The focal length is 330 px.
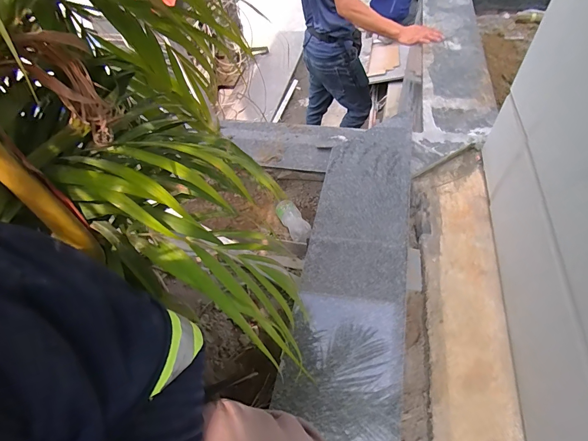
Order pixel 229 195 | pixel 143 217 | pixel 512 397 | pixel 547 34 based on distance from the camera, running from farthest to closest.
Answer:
1. pixel 229 195
2. pixel 547 34
3. pixel 512 397
4. pixel 143 217

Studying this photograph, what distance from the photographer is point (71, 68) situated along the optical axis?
294 mm

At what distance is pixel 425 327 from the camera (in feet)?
2.290

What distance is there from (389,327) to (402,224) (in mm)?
245

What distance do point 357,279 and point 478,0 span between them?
190.7 centimetres

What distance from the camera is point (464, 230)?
836 mm

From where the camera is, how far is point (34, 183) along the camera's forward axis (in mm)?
275

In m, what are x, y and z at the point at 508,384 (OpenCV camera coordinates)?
(0.395, 0.302, 0.611)

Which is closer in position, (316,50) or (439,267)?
(439,267)

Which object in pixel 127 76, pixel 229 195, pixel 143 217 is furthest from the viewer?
pixel 229 195

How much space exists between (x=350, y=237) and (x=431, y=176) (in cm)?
38.3

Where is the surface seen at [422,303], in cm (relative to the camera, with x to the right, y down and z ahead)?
(28.7, 18.5, 74.4)

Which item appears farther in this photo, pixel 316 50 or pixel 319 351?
pixel 316 50

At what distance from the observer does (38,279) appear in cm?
14.6

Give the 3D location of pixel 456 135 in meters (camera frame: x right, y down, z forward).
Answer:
(0.497, -0.260, 1.018)

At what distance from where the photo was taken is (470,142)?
1000 millimetres

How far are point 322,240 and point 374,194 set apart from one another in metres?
0.183

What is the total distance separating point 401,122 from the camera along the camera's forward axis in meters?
0.991

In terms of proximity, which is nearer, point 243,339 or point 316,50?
point 243,339

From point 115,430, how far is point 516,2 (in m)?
2.405

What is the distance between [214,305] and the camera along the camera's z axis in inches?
28.87

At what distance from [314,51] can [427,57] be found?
0.661 m

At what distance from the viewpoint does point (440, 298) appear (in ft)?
2.358
